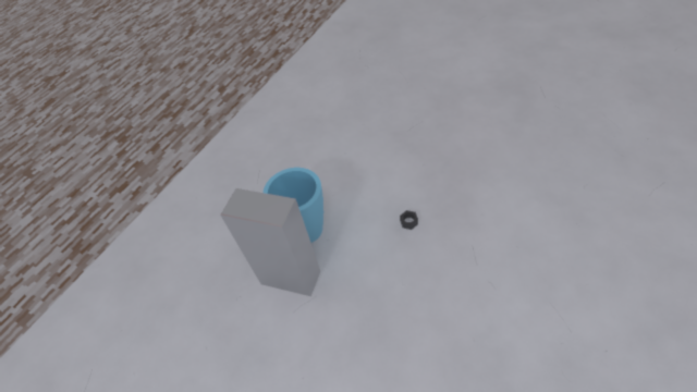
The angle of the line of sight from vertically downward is 40 degrees.
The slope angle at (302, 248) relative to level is 90 degrees.
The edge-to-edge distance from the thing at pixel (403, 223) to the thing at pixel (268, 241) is 9 cm.
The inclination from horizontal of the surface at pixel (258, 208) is 0 degrees.
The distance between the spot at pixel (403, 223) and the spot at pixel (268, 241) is 14 cm.
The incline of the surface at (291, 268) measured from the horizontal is 90 degrees.
